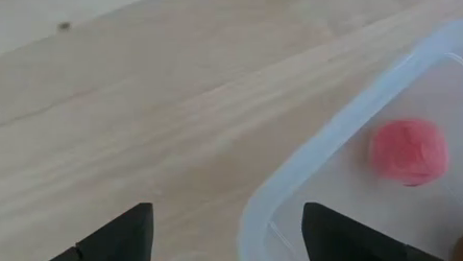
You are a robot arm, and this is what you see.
teleop check: sideways distance from claw to the pink ball at pixel (408, 144)? Round it. right 0.08 m
Where along the depth axis is the pink ball at pixel (408, 144), counting from the camera? Round it. 0.14 m
